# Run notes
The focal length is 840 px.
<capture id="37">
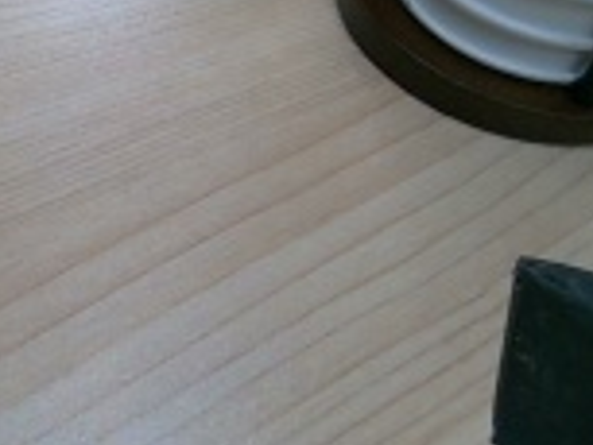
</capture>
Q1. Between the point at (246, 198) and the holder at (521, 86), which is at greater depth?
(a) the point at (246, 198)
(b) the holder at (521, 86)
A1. b

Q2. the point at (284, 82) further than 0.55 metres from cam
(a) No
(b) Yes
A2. a

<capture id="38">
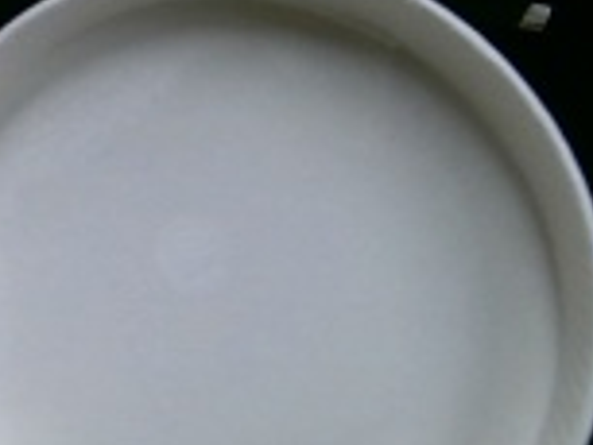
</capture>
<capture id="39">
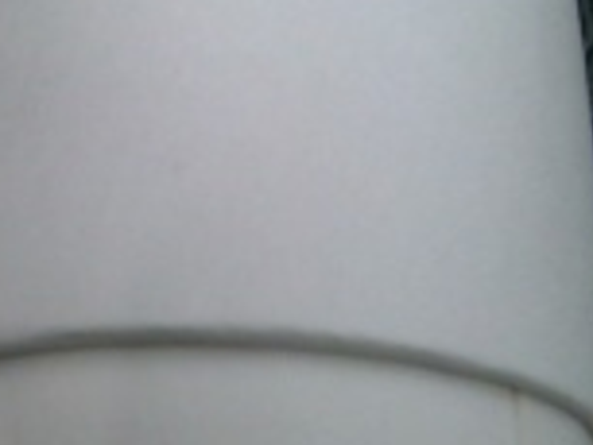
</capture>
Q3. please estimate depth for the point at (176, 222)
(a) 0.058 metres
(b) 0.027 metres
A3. a

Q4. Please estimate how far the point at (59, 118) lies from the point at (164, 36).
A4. 0.010 metres

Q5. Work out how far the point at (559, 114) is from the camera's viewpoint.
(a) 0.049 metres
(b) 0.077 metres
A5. b

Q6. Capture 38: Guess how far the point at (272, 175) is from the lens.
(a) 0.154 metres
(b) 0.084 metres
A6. b

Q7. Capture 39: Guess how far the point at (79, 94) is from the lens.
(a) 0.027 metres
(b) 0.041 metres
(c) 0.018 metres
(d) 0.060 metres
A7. d

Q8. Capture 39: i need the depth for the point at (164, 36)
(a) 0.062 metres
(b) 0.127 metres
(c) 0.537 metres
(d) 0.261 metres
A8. a

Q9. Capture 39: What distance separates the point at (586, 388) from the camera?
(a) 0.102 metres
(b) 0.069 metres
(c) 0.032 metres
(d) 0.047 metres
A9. b

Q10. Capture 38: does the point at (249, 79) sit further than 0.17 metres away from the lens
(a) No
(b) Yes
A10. a

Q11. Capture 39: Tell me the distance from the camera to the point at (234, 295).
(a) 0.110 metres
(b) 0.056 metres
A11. b

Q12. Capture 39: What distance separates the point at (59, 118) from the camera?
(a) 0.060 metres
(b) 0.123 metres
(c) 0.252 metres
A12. a

